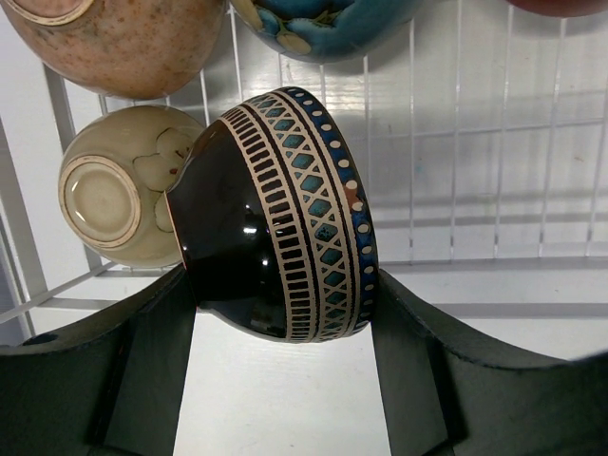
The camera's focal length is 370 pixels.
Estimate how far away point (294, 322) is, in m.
0.131
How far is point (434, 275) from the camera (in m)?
0.291
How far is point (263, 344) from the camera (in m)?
0.339
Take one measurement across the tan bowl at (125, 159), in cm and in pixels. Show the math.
Physical span ≈ 9.7 cm
Edge pixels: (112, 260), (139, 106)
Apparent span = √((139 - 112)² + (260 - 106)²) = 156 px
